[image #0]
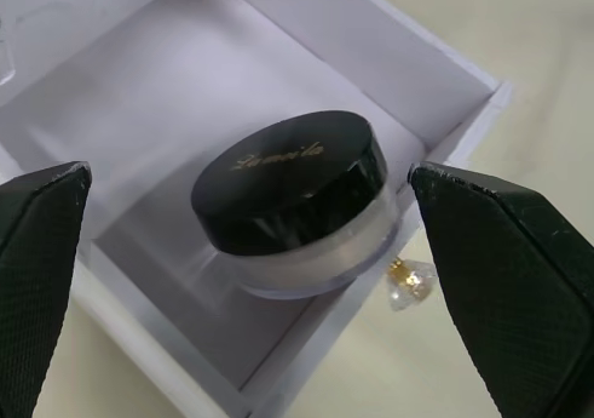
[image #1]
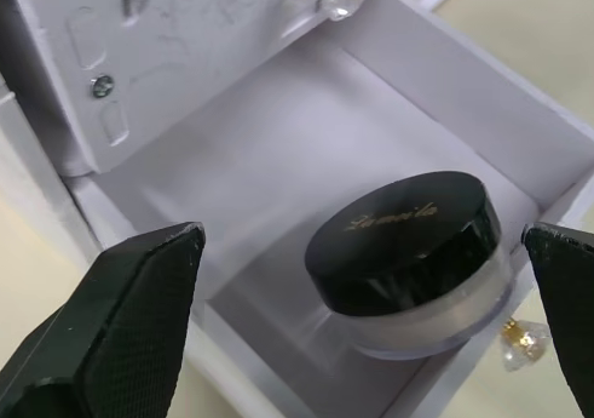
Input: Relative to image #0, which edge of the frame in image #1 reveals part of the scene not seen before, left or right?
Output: Left.
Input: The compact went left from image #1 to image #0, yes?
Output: Yes.
